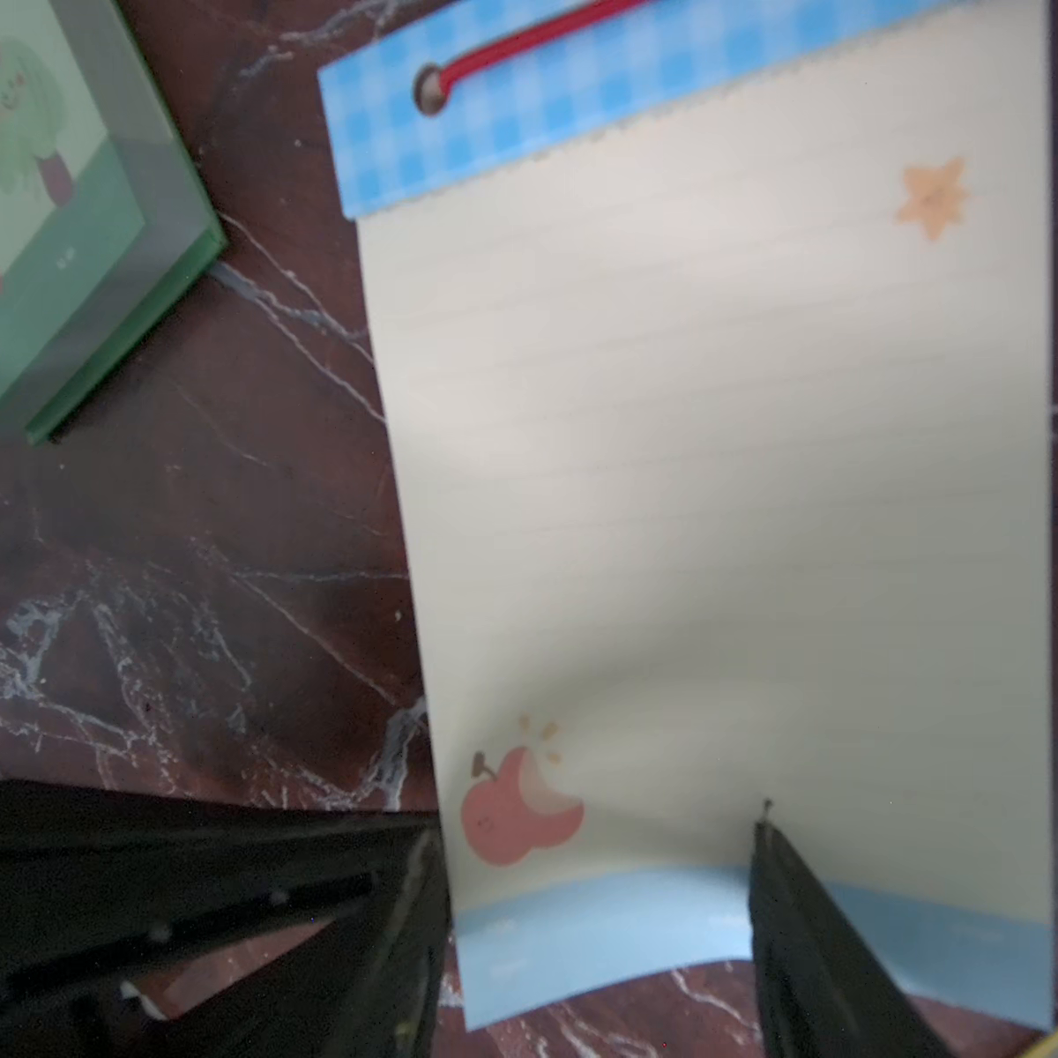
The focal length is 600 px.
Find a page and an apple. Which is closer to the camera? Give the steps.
Page: pixel (709, 328), depth ~ 8.7 cm
Apple: pixel (503, 831), depth ~ 11.0 cm
Depths: 8.7 < 11.0
Closer to the camera: page
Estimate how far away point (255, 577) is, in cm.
14.4
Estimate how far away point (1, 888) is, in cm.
8.0
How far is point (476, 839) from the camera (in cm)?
11.1
